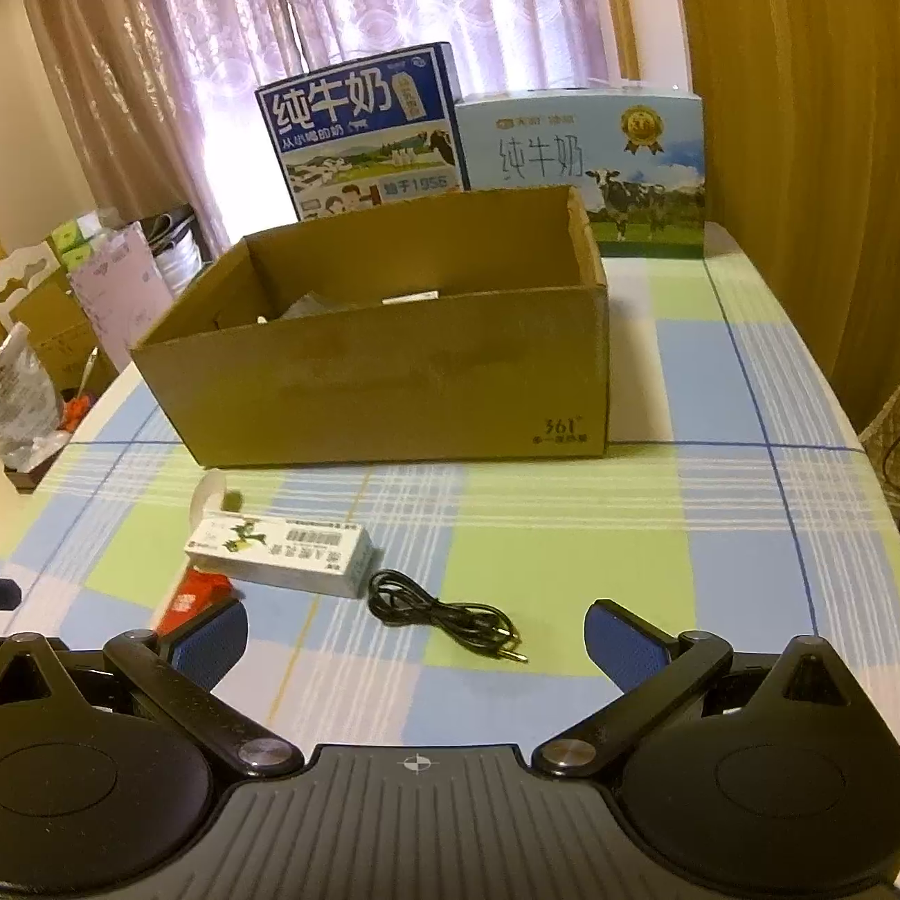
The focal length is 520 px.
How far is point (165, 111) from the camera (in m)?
1.222
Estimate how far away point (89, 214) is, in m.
1.160
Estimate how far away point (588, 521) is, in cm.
30.9
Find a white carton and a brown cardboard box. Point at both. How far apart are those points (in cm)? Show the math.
White carton: at (304, 554), depth: about 30.4 cm
Brown cardboard box: at (500, 367), depth: about 30.1 cm
Gap in the image plane: about 16.2 cm
Depth gap = 30.4 - 30.1 = 0.3 cm
Total distance = sqrt(gap in the image plane^2 + depth gap^2) = sqrt(16.2^2 + 0.3^2) = 16.2 cm
